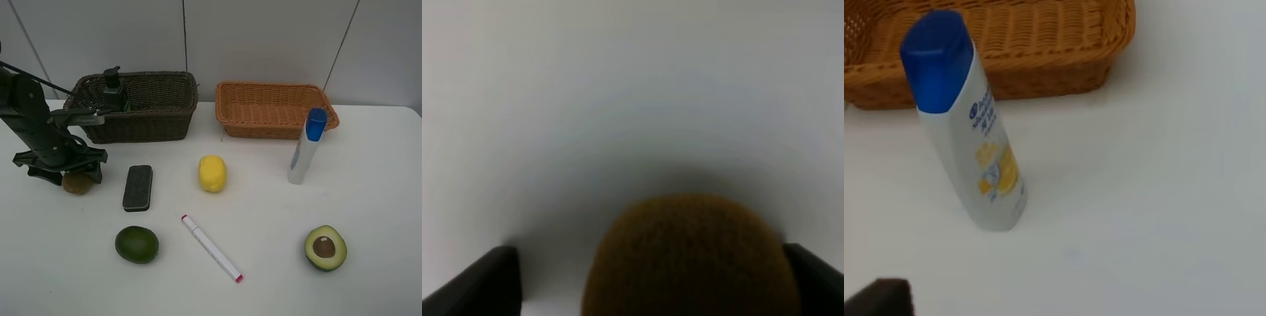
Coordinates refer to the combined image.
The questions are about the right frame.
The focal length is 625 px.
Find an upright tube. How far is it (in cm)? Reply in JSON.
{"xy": [968, 133], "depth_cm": 39.3}
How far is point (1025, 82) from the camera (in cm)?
55.6
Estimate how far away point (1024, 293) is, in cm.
43.8
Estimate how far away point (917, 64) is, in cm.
36.0
